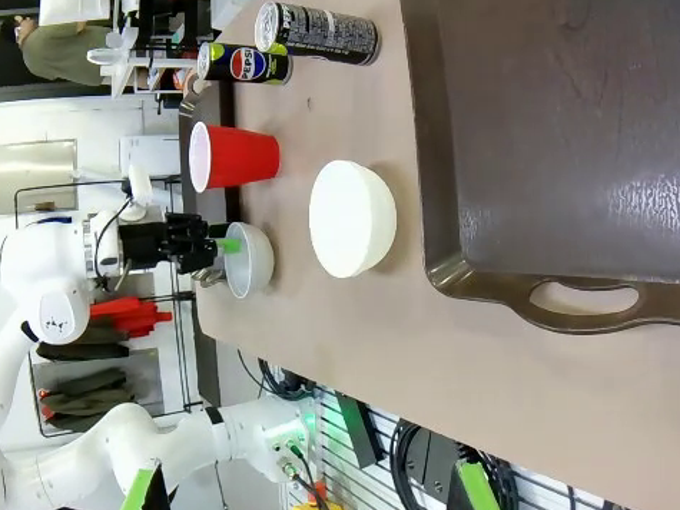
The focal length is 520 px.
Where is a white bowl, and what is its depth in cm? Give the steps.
Position in the image: (251, 268)
Endpoints: (249, 225), (249, 295)
Apparent span = 295 − 225 = 70 px
Actual span ≈ 10.3 cm
Distance from the camera = focal length × actual span ÷ apparent span = 520 × 10.3 ÷ 70 = 76.5 cm
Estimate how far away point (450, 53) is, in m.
0.374
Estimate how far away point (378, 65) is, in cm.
46.5
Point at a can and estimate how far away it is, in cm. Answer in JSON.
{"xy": [324, 33], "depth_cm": 43.0}
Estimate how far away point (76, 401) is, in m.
4.173
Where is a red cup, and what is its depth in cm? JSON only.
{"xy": [228, 155], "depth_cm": 64.3}
